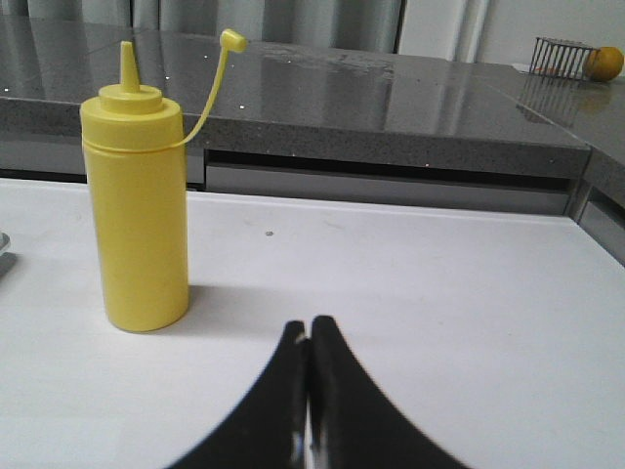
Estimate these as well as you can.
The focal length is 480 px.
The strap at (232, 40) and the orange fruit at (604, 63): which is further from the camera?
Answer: orange fruit
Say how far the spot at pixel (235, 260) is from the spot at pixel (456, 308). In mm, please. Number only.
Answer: 208
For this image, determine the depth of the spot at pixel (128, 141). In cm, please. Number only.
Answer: 29.5
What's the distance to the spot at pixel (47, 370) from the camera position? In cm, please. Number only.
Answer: 32.3
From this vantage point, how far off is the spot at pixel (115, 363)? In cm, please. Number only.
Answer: 33.3
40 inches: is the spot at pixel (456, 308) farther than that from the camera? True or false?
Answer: False
